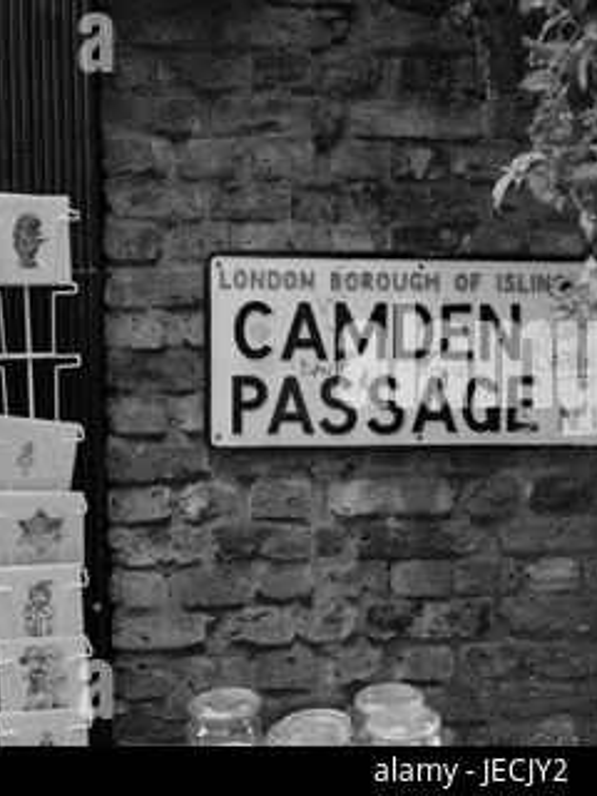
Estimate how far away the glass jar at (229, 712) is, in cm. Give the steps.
Edges: (189, 718), (261, 718)
Physical size ≈ 17.4 cm
Apparent size = 261 - 189 = 72 px
Focal length ≈ 1190 px
Depth = focal length · physical size / apparent size = 1190 · 17.4 / 72 = 287.6 cm
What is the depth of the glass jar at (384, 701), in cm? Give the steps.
Edges: (353, 729), (422, 691)
Physical size ≈ 19.6 cm
Apparent size = √((422 - 353)² + (729 - 691)²) = 79 px
Depth = focal length · physical size / apparent size = 1190 · 19.6 / 79 = 295.2 cm
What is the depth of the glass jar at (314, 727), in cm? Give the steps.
Edges: (267, 731), (353, 732)
Physical size ≈ 19.6 cm
Apparent size = √((353 - 267)² + (732 - 731)²) = 86 px
Depth = focal length · physical size / apparent size = 1190 · 19.6 / 86 = 271.2 cm
